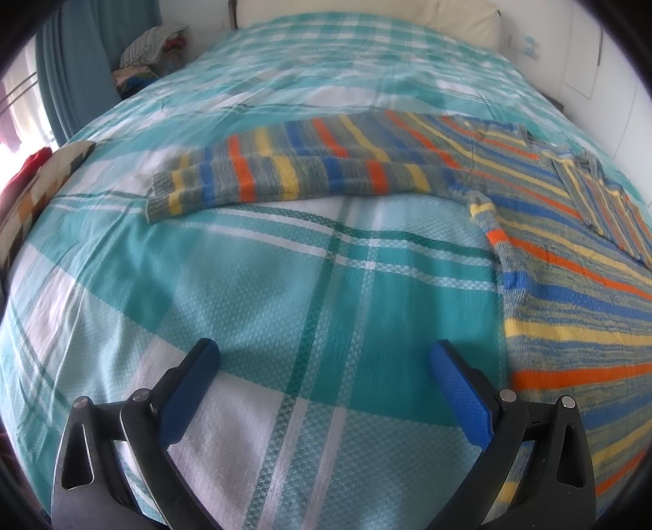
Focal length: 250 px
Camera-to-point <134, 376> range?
3.5 in.
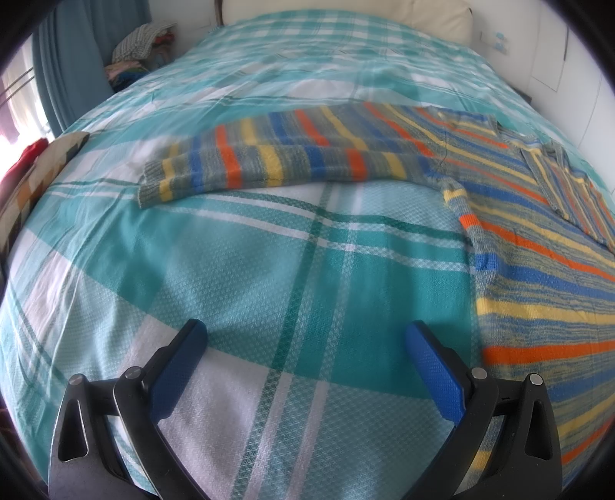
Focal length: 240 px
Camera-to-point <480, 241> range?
4.3 in.
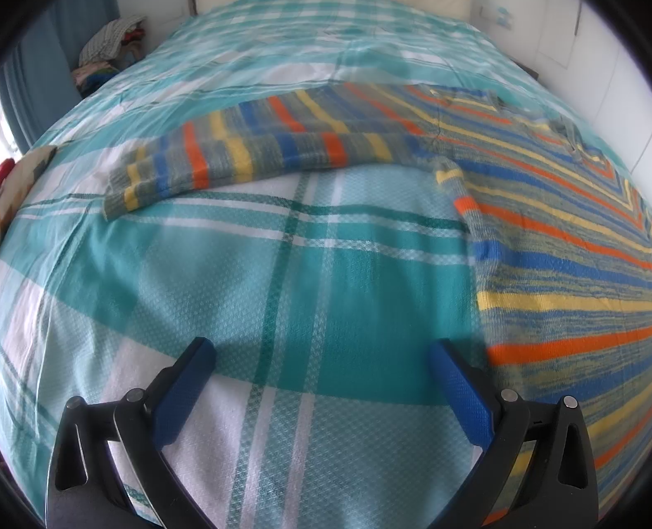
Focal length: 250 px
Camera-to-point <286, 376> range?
3.5 in.
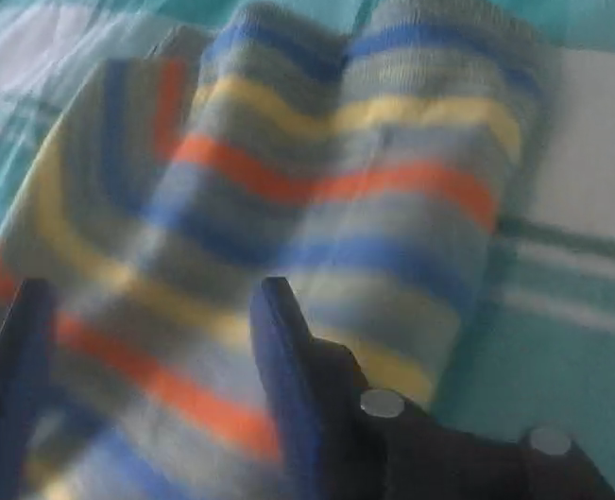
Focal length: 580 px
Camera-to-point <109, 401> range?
6.9 in.
